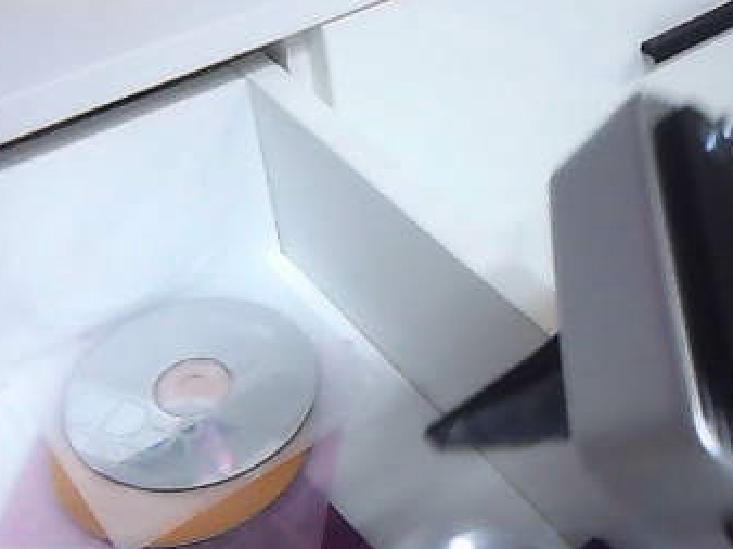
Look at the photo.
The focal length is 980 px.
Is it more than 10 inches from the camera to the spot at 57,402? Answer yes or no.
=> Yes.
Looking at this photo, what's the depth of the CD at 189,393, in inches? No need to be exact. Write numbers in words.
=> Nineteen inches.
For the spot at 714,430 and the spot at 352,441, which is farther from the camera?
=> The spot at 352,441.
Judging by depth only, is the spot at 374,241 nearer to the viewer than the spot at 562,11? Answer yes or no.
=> Yes.
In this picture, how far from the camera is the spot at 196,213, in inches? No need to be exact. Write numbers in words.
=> Nineteen inches.
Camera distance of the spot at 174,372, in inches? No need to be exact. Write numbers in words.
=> Nineteen inches.
